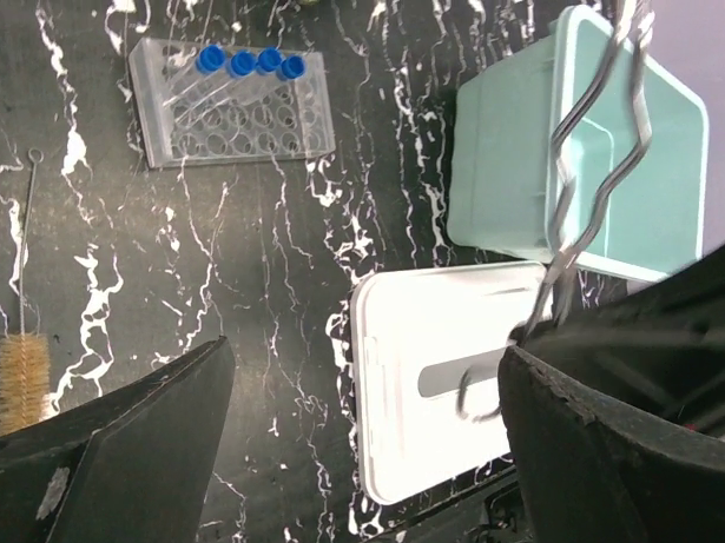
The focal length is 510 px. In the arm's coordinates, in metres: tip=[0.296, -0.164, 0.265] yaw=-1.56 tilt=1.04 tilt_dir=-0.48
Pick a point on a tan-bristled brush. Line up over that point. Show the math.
Tan-bristled brush: at (22, 348)
Spot straight below the gripper: (134, 309)
Gap right in the image ≈ -0.065 m
Gap up in the image ≈ -0.019 m
Image right, in the arm's axes = (cos(yaw), sin(yaw)) = (cos(-1.56), sin(-1.56)) = (0.011, -1.000)
Image up, in the arm's axes = (-sin(yaw), cos(yaw)) = (1.000, 0.011)
Move = gap right * image right + gap up * image up = -0.065 * (0.011, -1.000) + (-0.019) * (1.000, 0.011) = (-0.020, 0.065) m
Goal = tip + move = (0.296, -0.164) + (-0.020, 0.065) = (0.276, -0.099) m
Distance to move = sqrt((-0.020)^2 + 0.065^2) = 0.068 m
Lined up before moving (within 0.02 m)? 0.068 >= 0.02, so no
